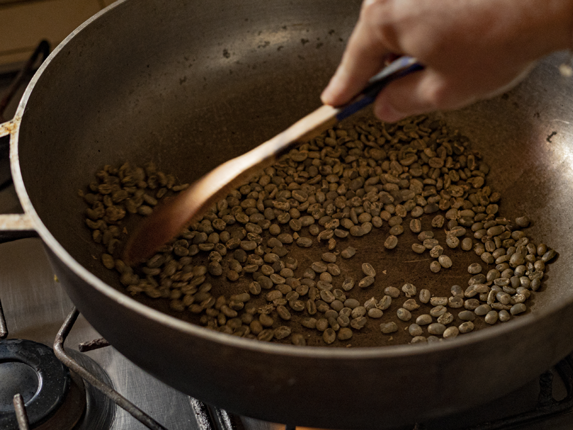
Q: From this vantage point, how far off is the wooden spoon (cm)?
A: 62.0
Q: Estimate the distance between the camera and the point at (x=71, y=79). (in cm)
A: 66.8
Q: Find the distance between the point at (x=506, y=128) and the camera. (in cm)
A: 75.5
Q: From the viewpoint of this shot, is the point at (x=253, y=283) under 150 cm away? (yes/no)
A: Yes.
